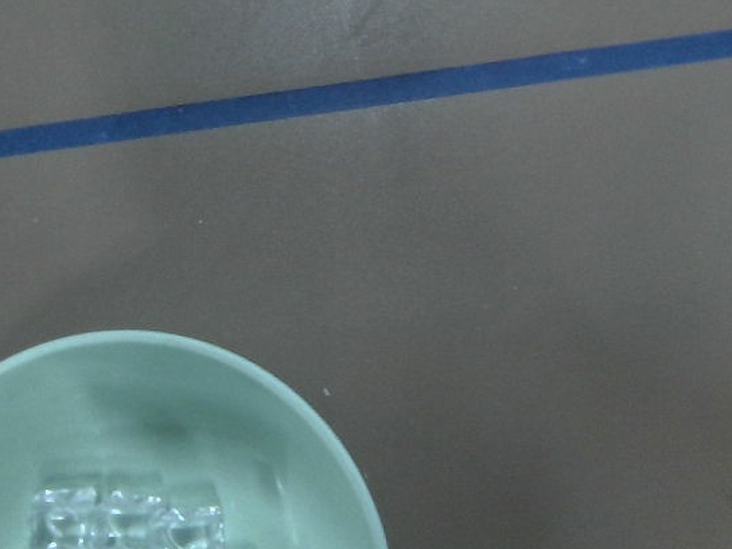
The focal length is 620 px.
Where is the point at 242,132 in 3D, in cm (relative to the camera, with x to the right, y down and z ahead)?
(-4.3, -5.0, 21.8)

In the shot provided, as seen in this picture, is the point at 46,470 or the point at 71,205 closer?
the point at 46,470

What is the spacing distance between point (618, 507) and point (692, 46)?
0.524 feet

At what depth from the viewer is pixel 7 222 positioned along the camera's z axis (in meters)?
0.215

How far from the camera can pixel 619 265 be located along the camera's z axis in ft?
0.698

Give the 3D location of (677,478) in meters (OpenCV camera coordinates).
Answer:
(0.102, 0.067, 0.207)

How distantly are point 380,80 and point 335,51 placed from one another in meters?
0.019

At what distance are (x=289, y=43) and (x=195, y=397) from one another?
0.416 feet

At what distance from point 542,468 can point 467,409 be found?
3.1 centimetres

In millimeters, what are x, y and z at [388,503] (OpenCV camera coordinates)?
(7, 76, 206)

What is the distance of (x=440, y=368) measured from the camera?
21.0 cm

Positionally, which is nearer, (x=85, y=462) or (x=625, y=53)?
(x=85, y=462)

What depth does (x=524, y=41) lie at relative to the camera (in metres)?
0.220

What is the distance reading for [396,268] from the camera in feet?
0.699

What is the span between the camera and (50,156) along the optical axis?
21.7 centimetres

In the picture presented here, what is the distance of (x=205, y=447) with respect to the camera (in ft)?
0.654

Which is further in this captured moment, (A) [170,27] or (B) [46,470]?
(A) [170,27]

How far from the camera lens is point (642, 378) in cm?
21.0

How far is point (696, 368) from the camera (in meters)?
0.210

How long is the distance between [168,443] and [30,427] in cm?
4.2

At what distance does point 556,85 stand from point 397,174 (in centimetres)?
6.4
